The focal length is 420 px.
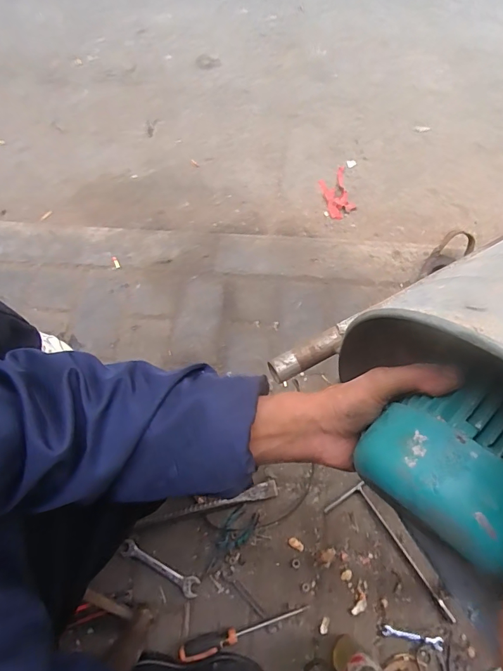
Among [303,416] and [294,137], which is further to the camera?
[294,137]

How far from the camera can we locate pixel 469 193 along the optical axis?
1.449m

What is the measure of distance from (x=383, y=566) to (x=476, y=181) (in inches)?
50.83

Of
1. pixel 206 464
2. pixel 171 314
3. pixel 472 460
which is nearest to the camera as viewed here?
pixel 472 460

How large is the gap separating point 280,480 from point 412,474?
0.666m

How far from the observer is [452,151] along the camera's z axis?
149.4cm

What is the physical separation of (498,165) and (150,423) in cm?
162.3

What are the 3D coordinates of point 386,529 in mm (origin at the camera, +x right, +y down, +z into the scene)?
(285, 409, 875)

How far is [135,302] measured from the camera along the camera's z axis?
3.572ft

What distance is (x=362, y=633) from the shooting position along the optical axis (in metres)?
0.816

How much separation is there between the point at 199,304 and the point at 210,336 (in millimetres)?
93

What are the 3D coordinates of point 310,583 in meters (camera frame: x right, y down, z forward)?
(0.120, 0.503, 0.843)

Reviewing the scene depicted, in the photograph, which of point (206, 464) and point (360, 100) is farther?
point (360, 100)

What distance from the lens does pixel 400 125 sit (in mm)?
1502

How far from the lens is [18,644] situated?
0.969ft

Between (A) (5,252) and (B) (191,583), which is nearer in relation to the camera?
(B) (191,583)

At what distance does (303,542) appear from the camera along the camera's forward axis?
34.24 inches

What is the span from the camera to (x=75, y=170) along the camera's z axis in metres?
1.582

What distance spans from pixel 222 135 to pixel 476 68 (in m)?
1.023

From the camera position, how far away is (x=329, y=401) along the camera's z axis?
1.133 ft

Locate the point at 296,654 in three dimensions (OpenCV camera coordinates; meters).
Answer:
(0.086, 0.616, 0.805)

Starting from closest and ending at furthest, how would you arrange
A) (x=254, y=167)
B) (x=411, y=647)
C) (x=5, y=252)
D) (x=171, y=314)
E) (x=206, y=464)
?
(x=206, y=464) → (x=411, y=647) → (x=171, y=314) → (x=5, y=252) → (x=254, y=167)

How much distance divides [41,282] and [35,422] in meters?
0.926
